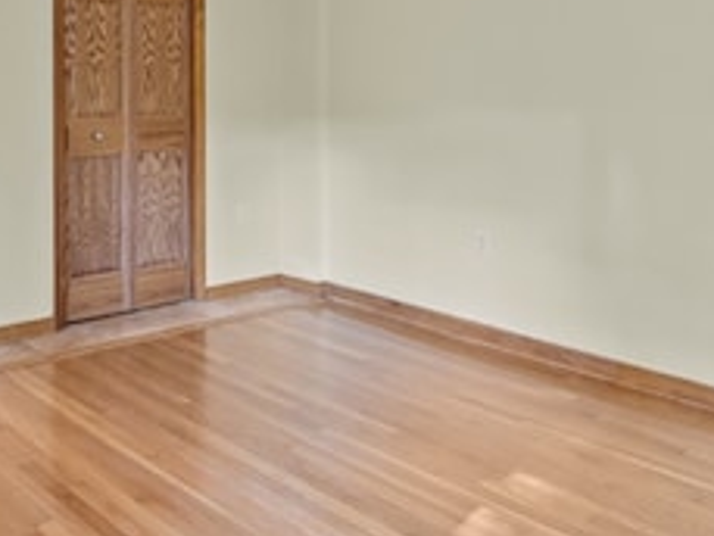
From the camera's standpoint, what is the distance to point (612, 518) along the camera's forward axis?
2.96 metres

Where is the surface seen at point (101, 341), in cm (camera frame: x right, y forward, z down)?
(-121, 442, 34)

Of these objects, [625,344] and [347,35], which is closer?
[625,344]

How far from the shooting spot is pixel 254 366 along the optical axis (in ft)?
13.8

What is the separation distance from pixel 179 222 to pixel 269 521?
8.49ft

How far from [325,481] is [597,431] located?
108 centimetres

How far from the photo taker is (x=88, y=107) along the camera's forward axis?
457 cm

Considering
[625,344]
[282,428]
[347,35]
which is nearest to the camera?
[282,428]

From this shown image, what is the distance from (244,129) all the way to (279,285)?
37.2 inches

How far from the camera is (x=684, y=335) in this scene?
3.97m

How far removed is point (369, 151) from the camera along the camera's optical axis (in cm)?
507

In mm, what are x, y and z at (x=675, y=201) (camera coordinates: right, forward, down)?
(1222, 3912, -284)

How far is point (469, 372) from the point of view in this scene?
424 cm

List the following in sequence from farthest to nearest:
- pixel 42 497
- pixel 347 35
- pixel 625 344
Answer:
pixel 347 35 → pixel 625 344 → pixel 42 497

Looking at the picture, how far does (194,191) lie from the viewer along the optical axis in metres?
5.11

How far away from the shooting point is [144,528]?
2732mm

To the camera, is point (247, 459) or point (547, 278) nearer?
point (247, 459)

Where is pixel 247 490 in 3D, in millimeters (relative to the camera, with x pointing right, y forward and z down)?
(-348, 3008, 664)

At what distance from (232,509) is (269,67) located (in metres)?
3.01

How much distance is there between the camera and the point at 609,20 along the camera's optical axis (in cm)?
397

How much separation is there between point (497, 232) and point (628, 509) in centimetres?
173

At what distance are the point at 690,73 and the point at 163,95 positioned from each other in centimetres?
256

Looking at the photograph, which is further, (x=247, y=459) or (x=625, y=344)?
(x=625, y=344)
